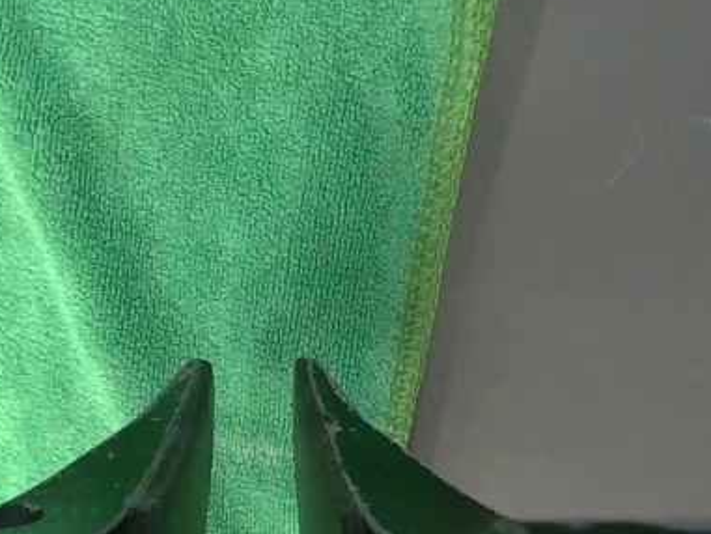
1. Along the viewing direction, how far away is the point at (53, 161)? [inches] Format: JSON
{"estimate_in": 6}
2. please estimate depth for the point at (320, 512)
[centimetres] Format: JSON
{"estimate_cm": 10}
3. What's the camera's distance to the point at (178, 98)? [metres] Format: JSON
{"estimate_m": 0.15}
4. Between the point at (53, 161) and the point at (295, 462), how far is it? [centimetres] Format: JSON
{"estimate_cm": 9}
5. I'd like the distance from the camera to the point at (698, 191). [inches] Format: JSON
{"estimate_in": 6}
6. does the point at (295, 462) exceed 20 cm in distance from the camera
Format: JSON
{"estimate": false}
